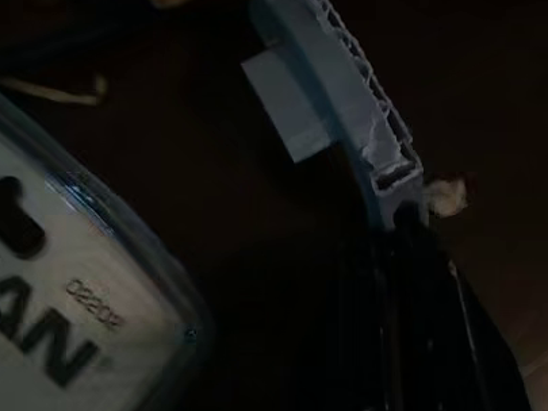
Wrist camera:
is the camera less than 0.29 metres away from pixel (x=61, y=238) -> Yes.
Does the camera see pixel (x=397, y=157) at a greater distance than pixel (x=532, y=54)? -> No.
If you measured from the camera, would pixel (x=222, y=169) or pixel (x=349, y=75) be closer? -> Pixel (x=349, y=75).
